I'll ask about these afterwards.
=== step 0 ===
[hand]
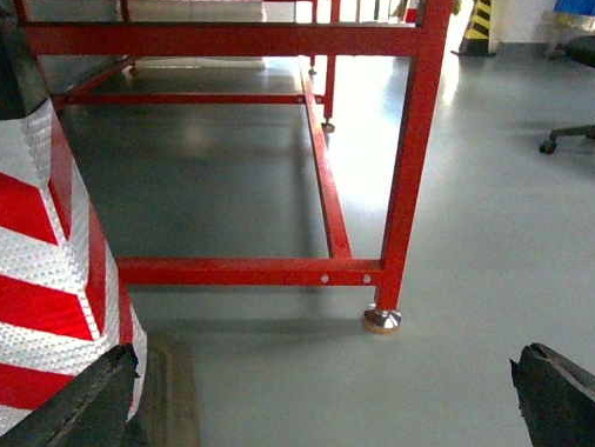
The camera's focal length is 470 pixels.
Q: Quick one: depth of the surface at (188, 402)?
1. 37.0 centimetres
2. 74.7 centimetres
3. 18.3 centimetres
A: 2
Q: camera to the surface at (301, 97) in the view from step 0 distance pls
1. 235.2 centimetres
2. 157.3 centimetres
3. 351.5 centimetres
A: 1
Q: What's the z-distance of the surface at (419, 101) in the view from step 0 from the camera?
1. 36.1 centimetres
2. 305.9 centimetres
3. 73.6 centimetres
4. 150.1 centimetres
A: 3
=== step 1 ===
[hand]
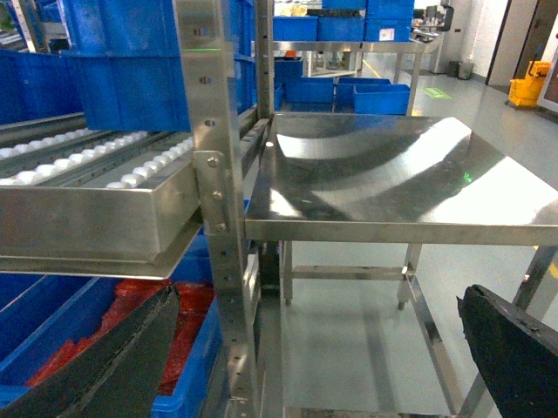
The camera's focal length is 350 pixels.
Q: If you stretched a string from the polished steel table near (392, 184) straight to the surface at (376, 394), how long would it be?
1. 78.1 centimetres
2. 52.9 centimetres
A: 1
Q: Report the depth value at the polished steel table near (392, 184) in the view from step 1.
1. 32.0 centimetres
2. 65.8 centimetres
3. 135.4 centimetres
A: 2
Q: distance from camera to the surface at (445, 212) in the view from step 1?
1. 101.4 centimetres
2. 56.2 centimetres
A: 2
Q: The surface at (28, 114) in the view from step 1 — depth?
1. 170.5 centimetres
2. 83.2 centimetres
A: 2
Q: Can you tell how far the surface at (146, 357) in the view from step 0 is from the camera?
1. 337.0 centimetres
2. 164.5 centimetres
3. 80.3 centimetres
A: 3
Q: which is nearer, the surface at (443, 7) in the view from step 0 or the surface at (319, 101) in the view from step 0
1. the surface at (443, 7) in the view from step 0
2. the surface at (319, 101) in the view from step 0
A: 1
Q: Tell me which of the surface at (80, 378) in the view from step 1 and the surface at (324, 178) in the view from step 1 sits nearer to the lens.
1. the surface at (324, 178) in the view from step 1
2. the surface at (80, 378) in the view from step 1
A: 2
